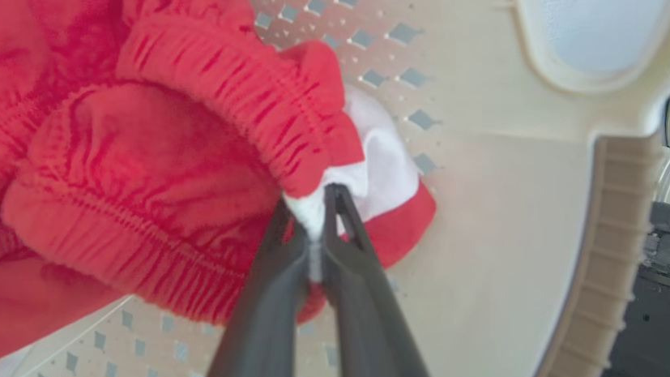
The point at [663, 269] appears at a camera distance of 29.8 cm.
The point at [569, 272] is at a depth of 8.6 cm.
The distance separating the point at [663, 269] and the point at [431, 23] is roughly 32.2 cm.
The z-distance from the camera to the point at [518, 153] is 9.0 cm.
